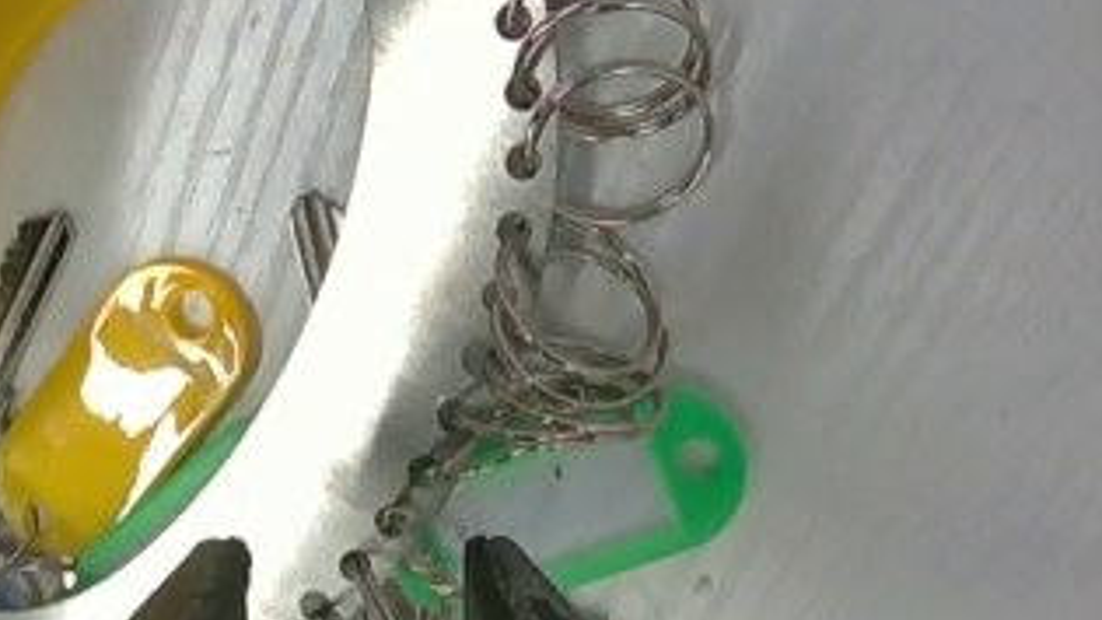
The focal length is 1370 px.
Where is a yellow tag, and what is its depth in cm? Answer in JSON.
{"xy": [159, 359], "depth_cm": 18.6}
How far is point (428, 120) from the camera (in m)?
0.17
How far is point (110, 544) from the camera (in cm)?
19.3
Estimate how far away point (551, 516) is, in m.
0.18
